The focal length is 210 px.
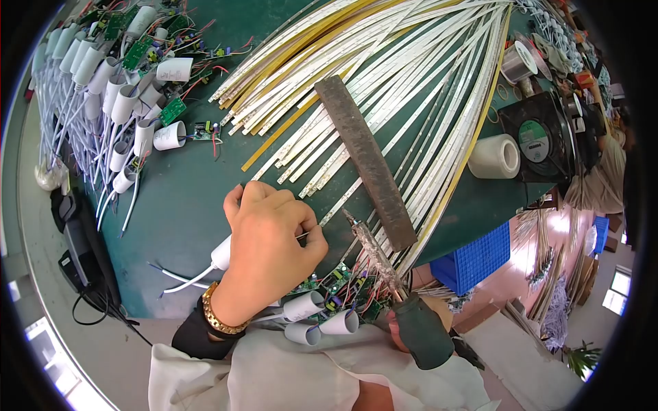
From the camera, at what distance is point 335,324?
0.204m

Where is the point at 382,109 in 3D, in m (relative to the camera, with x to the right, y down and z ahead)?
(0.074, -0.105, 0.225)

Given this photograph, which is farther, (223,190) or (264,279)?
(223,190)

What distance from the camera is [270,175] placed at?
232 millimetres

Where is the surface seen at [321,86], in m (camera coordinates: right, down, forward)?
(0.003, -0.123, 0.207)

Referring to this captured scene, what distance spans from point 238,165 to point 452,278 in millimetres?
993

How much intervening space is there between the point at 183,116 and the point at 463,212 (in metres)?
0.401

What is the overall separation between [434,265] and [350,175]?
99.5 centimetres

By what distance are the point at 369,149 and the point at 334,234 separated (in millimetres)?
102

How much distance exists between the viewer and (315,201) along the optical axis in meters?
0.234

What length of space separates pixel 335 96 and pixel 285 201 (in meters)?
0.124

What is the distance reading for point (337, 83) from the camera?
205 millimetres

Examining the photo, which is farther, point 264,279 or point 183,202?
point 183,202

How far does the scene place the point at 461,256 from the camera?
734mm

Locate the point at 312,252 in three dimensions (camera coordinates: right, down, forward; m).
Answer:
(-0.006, 0.051, 0.195)

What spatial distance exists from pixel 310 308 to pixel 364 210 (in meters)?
0.126

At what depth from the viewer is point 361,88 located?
222 mm

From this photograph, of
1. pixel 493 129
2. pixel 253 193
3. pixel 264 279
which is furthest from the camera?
pixel 493 129

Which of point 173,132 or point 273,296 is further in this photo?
point 173,132

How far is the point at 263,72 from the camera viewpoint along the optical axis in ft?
0.684

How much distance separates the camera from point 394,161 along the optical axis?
23.1cm

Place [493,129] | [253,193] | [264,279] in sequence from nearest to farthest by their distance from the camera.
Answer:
[264,279] < [253,193] < [493,129]

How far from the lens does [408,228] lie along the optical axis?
0.706 ft
